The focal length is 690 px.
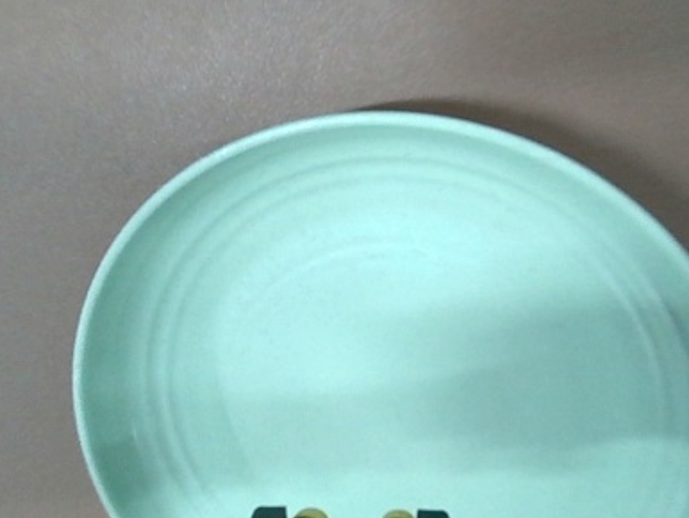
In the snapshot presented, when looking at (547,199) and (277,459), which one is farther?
(277,459)

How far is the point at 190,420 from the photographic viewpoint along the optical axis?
0.773 ft

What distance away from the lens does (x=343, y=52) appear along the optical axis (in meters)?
0.194

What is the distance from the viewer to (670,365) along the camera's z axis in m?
0.186

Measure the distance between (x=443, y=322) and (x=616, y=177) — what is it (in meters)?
0.064

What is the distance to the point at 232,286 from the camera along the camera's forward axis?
0.218 metres

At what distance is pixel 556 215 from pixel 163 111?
118mm

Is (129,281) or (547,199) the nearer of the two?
(547,199)

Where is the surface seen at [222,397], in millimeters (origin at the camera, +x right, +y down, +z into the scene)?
(-41, 47, 233)

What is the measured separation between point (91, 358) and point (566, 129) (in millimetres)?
155

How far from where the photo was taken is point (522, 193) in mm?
182

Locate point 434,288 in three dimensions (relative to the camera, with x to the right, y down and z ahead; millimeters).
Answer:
(27, 9, 204)

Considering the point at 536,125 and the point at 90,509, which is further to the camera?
the point at 90,509

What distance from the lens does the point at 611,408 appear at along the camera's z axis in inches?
7.85

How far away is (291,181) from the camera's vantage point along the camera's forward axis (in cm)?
19.7

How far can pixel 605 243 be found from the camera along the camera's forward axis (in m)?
0.180

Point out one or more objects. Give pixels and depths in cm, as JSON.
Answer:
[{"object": "pale mint green plate", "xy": [406, 336], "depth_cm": 21.1}]

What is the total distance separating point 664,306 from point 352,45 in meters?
0.110
